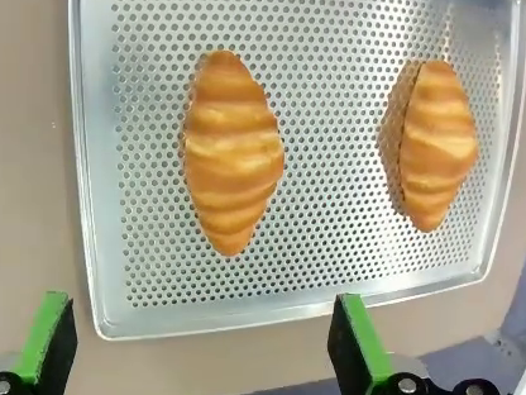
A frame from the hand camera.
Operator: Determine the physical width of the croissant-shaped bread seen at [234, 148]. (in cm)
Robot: Somewhere near 6.5 cm.
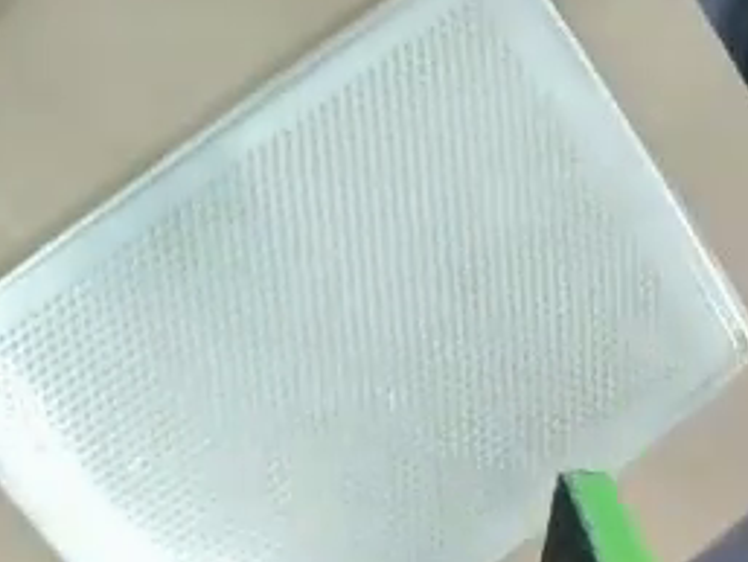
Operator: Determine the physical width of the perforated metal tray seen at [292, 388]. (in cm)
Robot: Somewhere near 40.6 cm.
